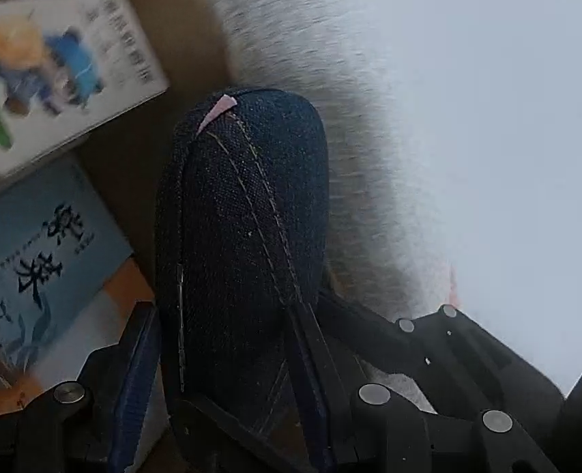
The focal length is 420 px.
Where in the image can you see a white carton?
(41,74)

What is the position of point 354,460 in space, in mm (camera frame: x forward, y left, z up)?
(67, -12, -40)

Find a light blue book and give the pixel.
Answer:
[28, 278]

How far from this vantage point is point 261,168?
4.23 inches

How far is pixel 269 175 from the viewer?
10.9cm

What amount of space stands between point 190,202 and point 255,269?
0.027m

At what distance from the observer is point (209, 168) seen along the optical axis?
0.098 meters

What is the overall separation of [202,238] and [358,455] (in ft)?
0.203

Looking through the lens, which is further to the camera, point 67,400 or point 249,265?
point 249,265

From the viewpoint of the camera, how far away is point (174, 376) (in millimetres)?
112

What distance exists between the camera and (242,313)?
114 mm

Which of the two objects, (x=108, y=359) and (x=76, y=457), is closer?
(x=76, y=457)

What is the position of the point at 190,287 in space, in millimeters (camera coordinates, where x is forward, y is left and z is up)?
(103, 25, -13)

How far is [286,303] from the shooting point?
0.121 m

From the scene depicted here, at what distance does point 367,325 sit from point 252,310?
0.052 m

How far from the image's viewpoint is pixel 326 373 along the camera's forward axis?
0.088m

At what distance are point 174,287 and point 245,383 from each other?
4.2 centimetres

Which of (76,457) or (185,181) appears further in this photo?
(185,181)

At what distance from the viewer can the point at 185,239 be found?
3.91 inches

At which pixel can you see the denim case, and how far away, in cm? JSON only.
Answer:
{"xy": [243, 231], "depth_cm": 10.7}
